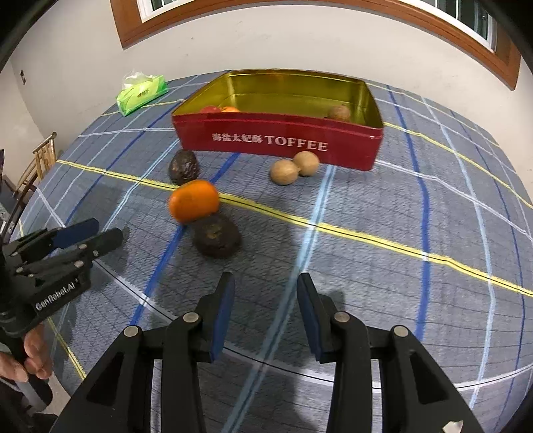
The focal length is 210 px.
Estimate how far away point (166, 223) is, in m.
0.176
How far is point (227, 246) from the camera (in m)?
0.141
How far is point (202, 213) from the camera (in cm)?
15.0
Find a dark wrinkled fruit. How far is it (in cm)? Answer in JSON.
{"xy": [184, 169], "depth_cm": 18.3}
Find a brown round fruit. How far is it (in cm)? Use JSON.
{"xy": [306, 160], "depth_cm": 17.6}
